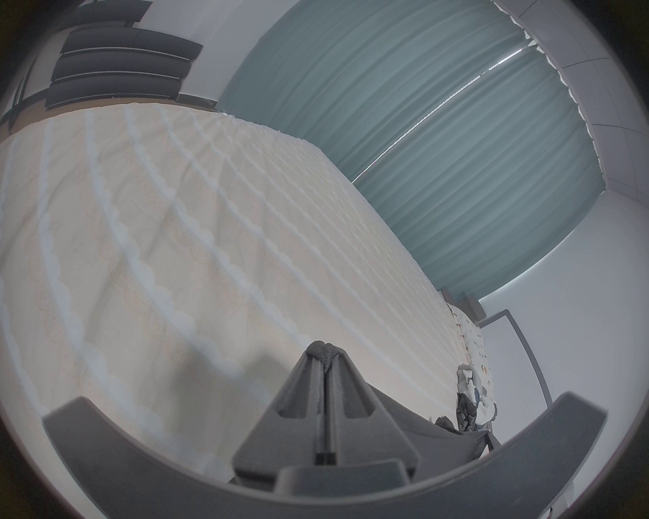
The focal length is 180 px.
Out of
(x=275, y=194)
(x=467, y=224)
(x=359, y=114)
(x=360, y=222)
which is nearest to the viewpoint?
(x=275, y=194)

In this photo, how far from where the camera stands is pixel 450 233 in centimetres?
130.2

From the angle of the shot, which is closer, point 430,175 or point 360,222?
point 360,222

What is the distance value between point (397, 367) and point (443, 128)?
60.53 inches

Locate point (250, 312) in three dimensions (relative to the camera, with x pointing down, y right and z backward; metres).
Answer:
(0.056, -0.078, -0.174)

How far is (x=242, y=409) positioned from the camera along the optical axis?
11.3 cm

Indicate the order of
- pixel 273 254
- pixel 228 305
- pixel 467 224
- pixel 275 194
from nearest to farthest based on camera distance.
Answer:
pixel 228 305, pixel 273 254, pixel 275 194, pixel 467 224

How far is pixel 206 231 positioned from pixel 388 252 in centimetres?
66.5

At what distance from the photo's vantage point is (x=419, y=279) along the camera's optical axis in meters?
0.892

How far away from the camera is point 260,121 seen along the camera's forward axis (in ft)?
4.253

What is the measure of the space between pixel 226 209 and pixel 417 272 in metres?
1.024

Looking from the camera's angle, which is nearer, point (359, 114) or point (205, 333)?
point (205, 333)

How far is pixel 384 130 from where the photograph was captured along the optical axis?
109.5 centimetres

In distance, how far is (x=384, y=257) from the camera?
622mm

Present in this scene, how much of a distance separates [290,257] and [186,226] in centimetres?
15.0

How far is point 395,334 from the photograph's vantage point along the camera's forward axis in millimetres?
365

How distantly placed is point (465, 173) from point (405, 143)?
531 millimetres

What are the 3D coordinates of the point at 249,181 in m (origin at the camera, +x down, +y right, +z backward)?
(-0.149, -0.142, -0.303)

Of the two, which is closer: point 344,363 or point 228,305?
point 344,363

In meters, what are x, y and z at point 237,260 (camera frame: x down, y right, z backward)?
(0.001, -0.103, -0.196)

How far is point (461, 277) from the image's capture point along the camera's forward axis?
4.776 ft

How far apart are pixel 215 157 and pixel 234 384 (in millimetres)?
354

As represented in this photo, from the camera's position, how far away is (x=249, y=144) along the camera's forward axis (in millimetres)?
391
